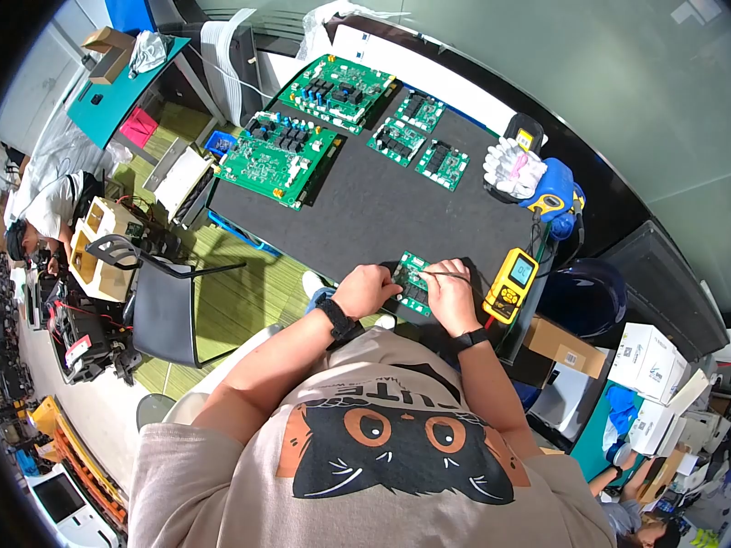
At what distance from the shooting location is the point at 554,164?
445 millimetres

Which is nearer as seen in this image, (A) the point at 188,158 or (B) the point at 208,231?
(A) the point at 188,158

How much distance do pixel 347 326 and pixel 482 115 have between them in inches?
33.99

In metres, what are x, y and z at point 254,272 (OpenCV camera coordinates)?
(-0.565, -0.011, 1.343)

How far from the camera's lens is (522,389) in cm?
88.7

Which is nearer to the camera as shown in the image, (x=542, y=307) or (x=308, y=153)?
(x=308, y=153)

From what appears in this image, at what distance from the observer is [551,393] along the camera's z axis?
38.54 inches

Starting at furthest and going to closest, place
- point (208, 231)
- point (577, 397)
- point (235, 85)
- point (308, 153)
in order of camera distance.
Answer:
point (208, 231) → point (235, 85) → point (577, 397) → point (308, 153)

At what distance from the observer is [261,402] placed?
0.989 ft

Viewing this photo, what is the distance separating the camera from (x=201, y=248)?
132.1 centimetres

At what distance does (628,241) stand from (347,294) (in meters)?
0.939

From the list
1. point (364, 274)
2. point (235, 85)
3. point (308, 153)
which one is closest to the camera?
point (364, 274)

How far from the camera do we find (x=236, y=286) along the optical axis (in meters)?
1.357

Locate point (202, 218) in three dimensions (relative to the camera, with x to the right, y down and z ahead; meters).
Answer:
(-0.783, -0.261, 1.155)

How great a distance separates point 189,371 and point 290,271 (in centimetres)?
83.3

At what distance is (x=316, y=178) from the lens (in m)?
0.516

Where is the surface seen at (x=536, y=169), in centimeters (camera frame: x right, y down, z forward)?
(32.4, -20.6, 44.2)

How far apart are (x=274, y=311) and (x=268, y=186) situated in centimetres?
96.4

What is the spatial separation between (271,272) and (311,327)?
3.476 feet

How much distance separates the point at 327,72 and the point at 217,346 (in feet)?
4.428

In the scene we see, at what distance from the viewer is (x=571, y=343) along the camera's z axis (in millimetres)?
589

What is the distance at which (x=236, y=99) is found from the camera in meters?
1.172
